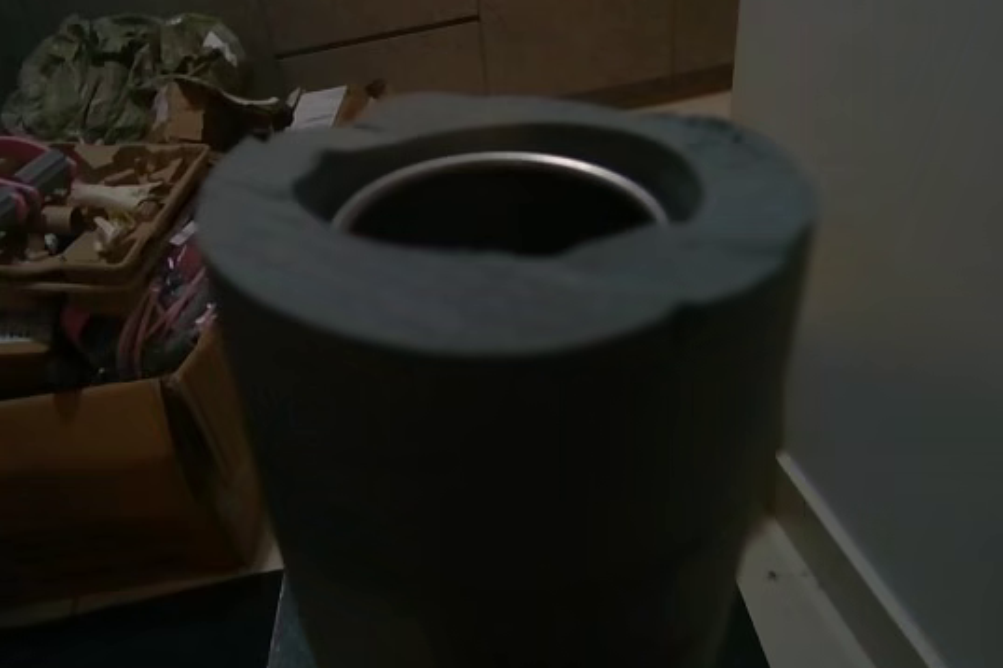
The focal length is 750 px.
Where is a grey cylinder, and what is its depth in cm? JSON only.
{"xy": [506, 316], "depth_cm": 5.4}
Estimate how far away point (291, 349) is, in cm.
5.6
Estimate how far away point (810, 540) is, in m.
0.796
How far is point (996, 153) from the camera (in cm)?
47.3
